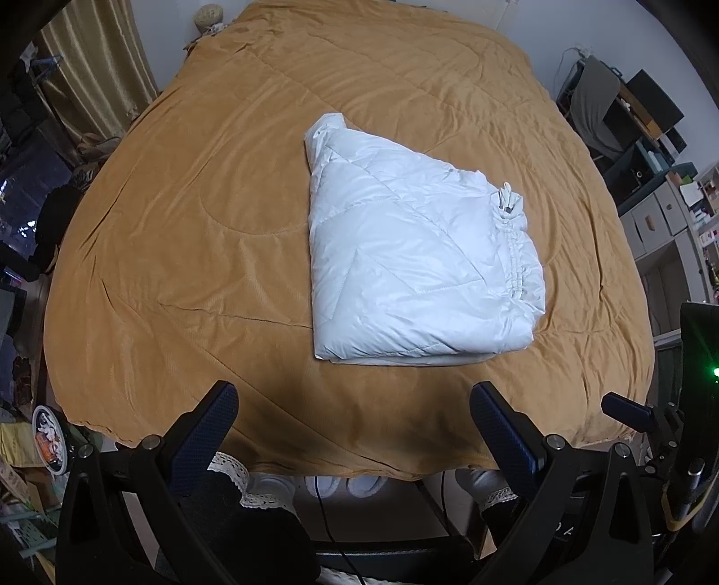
(1) For this image, determine the depth of the orange quilt at column 188, row 234. A rough figure will do.
Solution: 23 inches
(2) Give the depth of point column 437, row 430 relative to the camera. A rough figure will do.
Solution: 20 inches
(3) Find the depth of point column 421, row 186. A rough figure will do.
Solution: 20 inches
(4) Out of point column 590, row 293 and point column 135, row 366, which is closer in?
Solution: Point column 135, row 366
(5) is point column 247, row 75 further away than 60 inches from cam
True or false?
Solution: False
(6) Is point column 181, row 207 nearer the camera than point column 417, row 250, or is it the reverse?
Solution: Point column 417, row 250
